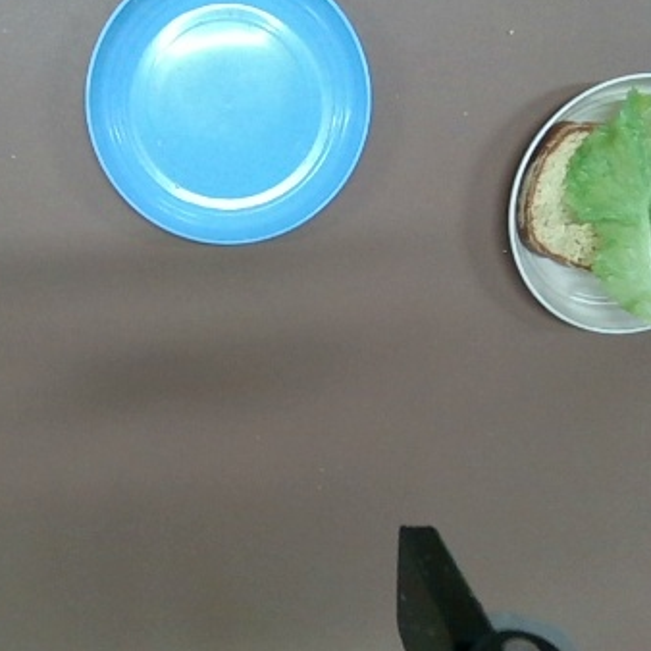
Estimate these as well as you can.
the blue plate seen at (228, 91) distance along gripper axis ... 385 millimetres
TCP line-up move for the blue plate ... 10 millimetres to the right and 149 millimetres up
